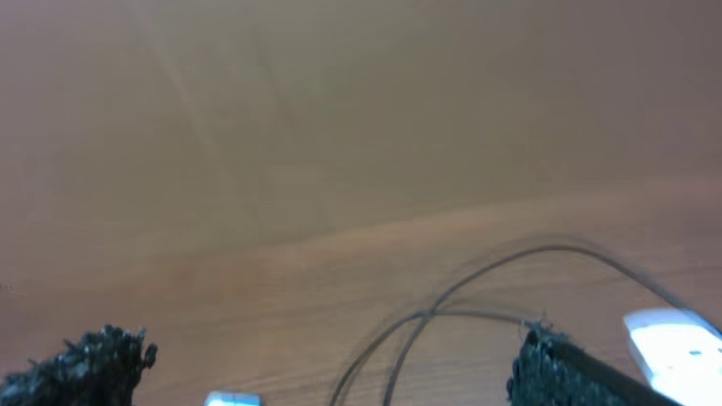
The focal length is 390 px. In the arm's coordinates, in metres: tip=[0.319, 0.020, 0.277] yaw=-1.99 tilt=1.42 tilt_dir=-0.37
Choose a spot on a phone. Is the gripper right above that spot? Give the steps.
Phone: at (675, 344)
Going straight down, the gripper lands: below the image
Gap right in the image ≈ 0.206 m
Gap up in the image ≈ 0.143 m
Image right, in the arm's axes = (cos(yaw), sin(yaw)) = (cos(-1.99), sin(-1.99)) = (-0.407, -0.913)
Image up, in the arm's axes = (-sin(yaw), cos(yaw)) = (0.913, -0.407)
Move = gap right · image right + gap up · image up = 0.206 · (-0.407, -0.913) + 0.143 · (0.913, -0.407) = (0.047, -0.246) m
Goal = tip + move = (0.319, 0.020) + (0.047, -0.246) = (0.366, -0.226) m
Distance to move = √(0.047² + (-0.246)²) = 0.250 m
Lined up (within 0.02 m)? 0.250 ≥ 0.02, so no
